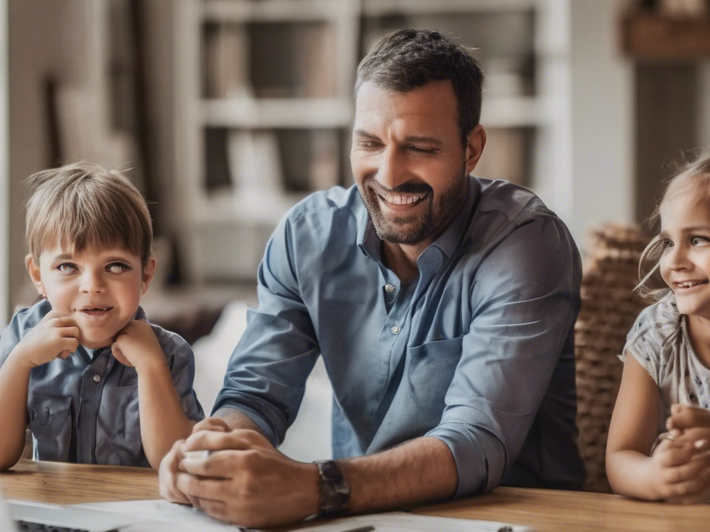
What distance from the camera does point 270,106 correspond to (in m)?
4.63

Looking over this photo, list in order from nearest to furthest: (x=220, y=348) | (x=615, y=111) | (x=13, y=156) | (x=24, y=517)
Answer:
(x=24, y=517) → (x=220, y=348) → (x=13, y=156) → (x=615, y=111)

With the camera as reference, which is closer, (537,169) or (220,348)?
(220,348)

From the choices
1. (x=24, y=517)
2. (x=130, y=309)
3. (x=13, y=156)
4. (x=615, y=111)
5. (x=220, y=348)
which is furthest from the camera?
(x=615, y=111)

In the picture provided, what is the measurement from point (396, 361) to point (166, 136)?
335cm

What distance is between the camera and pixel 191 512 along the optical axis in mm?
1194

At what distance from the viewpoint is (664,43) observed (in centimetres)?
418

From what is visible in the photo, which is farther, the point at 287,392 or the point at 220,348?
the point at 220,348

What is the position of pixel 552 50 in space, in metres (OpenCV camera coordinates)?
(0.88, -0.96, 4.38)

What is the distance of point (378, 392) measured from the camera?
5.31ft

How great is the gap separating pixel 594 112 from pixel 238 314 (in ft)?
6.97

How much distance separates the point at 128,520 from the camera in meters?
1.15

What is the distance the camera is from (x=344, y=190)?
173 centimetres

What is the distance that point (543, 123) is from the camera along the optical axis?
441 centimetres

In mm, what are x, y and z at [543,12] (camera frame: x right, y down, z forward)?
(838, -1128, 4391)

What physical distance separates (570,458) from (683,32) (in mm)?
3059

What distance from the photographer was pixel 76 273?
4.54 ft

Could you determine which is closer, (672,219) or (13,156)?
(672,219)

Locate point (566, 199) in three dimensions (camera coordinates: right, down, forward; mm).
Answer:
(930, -291, 4333)

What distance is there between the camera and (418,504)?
1.24m

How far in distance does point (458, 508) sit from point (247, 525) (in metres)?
0.27

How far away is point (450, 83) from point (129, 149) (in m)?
3.21

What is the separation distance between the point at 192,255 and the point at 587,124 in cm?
195
